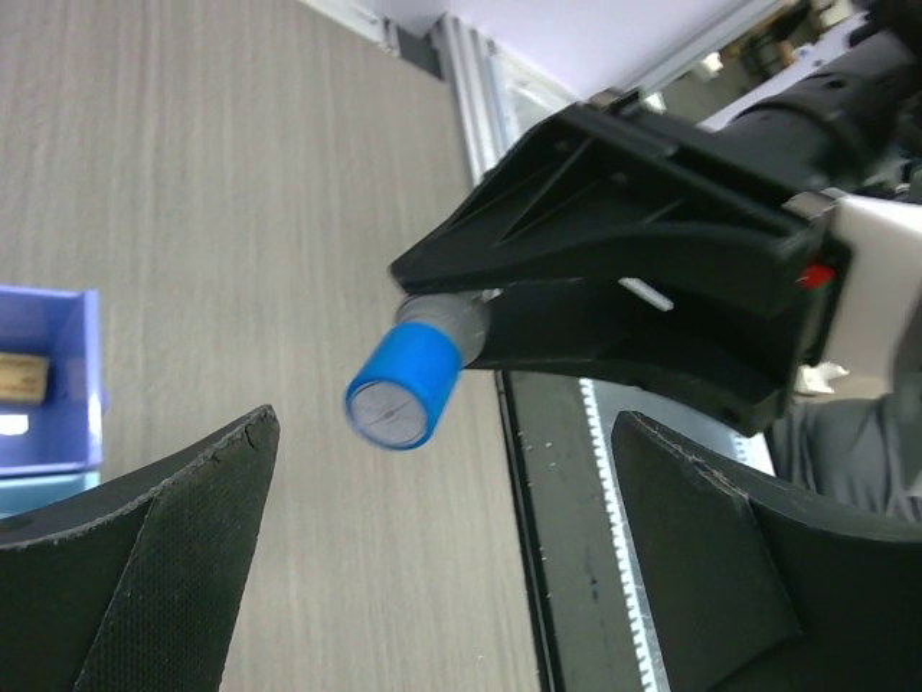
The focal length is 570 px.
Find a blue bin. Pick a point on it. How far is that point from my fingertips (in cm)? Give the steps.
Where the fingertips would meet: pixel (449, 418), depth ≈ 14.9 cm
Blue bin: pixel (52, 438), depth ≈ 26.4 cm
Ahead = object depth − fingertip depth = 26.4 − 14.9 = 11.5 cm
Right of the fingertips ≈ -19.0 cm
Down from the fingertips ≈ 2.4 cm
Total distance = √(ahead² + right² + down²) = √(11.5² + (-19.0)² + 2.4²) = 22.3 cm
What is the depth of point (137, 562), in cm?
8.0
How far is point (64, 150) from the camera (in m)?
0.318
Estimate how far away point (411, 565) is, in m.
0.388
